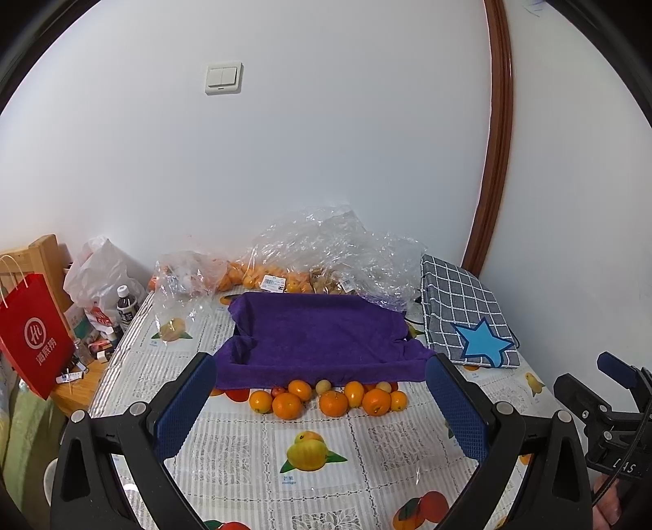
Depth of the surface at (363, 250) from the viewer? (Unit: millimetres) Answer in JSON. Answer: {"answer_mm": 591}
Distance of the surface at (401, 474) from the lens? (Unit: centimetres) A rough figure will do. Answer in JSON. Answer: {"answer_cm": 25}
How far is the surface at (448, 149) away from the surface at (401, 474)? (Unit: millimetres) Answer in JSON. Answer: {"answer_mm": 778}
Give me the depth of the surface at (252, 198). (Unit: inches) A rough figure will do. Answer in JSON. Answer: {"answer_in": 23}
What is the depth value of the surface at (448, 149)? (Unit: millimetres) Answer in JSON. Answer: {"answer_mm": 593}
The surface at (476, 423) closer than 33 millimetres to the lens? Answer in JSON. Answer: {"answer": false}
